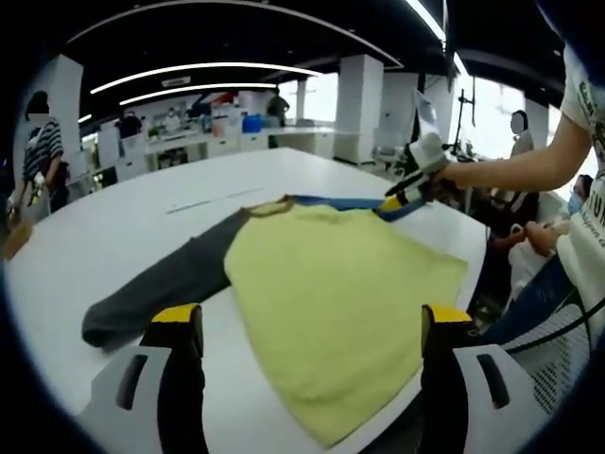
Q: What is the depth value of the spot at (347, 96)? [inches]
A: 149.2 inches.
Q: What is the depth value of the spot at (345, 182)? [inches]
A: 26.5 inches.
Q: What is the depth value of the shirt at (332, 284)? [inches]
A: 10.6 inches.
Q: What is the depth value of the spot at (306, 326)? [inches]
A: 8.1 inches.
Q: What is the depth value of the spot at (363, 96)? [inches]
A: 138.5 inches.
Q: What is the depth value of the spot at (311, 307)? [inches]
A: 9.1 inches.
